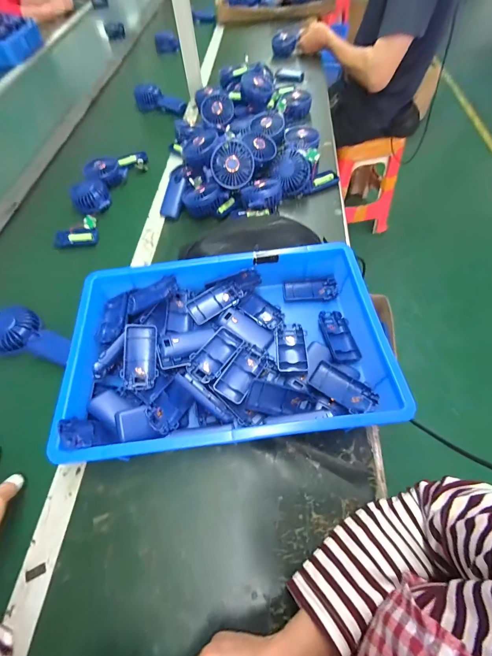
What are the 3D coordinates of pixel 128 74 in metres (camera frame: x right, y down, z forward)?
(-0.464, -1.004, 1.150)

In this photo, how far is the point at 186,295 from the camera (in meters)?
0.504

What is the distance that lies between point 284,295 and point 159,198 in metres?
0.398

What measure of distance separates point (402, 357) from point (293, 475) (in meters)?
1.284

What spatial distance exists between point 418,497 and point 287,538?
0.158 metres

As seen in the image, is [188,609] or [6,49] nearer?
[188,609]

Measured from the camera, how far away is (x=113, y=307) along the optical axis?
1.624 feet

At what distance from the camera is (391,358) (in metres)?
0.376

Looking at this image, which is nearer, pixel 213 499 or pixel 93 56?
pixel 213 499

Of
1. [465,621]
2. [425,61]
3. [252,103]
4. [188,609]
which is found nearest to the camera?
[465,621]

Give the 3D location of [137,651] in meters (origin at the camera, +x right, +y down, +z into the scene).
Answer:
(-0.113, 0.339, 0.304)

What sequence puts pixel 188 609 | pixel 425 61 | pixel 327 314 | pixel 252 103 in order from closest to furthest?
pixel 188 609
pixel 327 314
pixel 252 103
pixel 425 61

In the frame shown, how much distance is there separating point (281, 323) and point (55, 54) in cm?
165.7

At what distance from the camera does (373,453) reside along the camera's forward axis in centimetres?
39.1

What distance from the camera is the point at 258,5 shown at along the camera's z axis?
1.221 metres

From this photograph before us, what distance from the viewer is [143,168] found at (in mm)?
771

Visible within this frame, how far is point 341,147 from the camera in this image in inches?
47.57

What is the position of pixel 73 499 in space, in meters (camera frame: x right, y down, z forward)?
(-0.228, 0.226, 0.384)

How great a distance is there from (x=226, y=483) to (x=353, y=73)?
50.24 inches

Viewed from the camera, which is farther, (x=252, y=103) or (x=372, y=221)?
(x=372, y=221)

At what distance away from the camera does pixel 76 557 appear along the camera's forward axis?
352mm

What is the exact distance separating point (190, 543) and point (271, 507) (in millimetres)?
107

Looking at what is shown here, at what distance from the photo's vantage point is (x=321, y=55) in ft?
3.332
